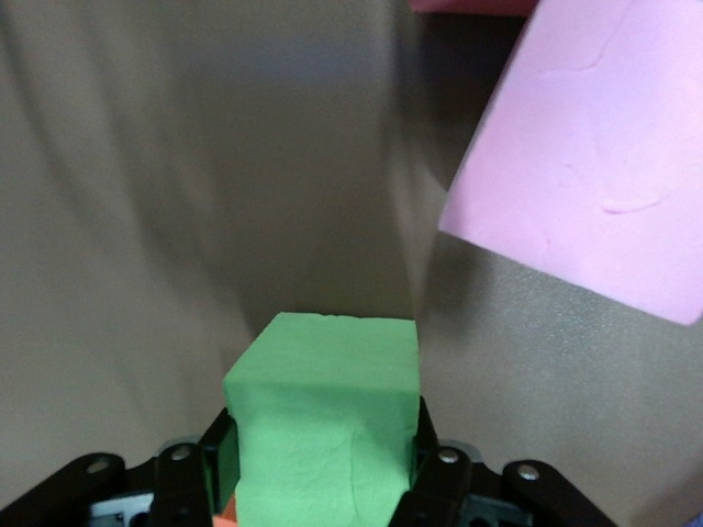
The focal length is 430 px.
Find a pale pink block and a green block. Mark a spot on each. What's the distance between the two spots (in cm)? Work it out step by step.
Pale pink block: pixel (579, 181), depth ≈ 9.3 cm
Green block: pixel (323, 390), depth ≈ 12.4 cm
Gap across the image ≈ 8.0 cm
Depth gap = 12.4 − 9.3 = 3.1 cm
Straight-line distance = √(gap across the image² + depth gap²) = √(8.0² + 3.1²) = 8.6 cm
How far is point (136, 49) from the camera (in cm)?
16.7
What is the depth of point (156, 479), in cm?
10.4
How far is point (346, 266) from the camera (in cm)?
17.6
